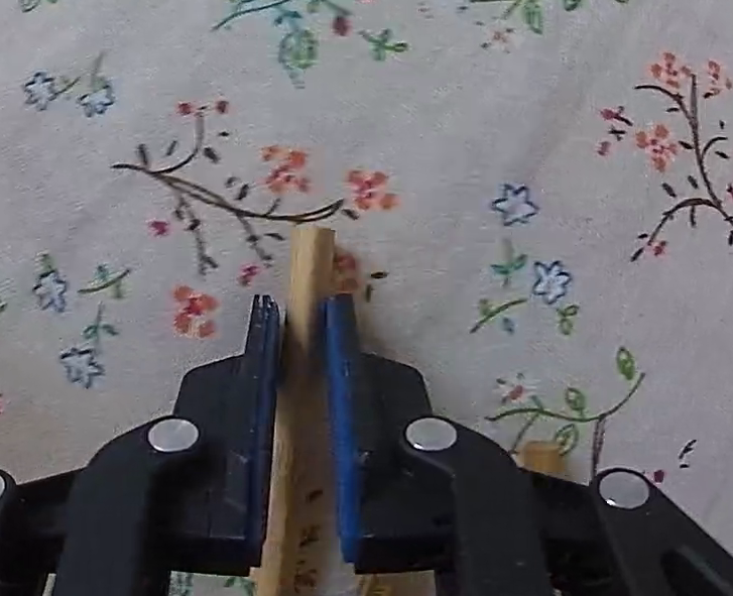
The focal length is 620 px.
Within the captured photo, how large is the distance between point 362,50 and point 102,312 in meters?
0.083

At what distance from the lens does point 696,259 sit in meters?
0.135

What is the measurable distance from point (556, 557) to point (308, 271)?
7.5 cm

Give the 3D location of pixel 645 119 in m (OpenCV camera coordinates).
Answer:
(0.068, -0.039, 0.134)

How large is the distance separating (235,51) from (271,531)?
4.23 inches

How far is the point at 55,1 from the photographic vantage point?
12.7cm

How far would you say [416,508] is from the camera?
79 mm

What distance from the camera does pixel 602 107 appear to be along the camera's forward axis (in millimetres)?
134

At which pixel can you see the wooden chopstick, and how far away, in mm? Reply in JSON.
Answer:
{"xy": [308, 281], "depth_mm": 127}

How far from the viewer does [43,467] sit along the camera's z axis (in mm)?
129

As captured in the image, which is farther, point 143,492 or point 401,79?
point 401,79

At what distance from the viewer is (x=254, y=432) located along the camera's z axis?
0.289 ft

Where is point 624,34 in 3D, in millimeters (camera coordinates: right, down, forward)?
(65, -61, 134)

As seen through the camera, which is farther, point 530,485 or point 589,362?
point 589,362

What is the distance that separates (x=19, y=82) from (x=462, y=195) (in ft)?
0.356

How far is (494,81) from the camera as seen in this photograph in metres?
0.132

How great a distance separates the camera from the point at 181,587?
0.429 feet
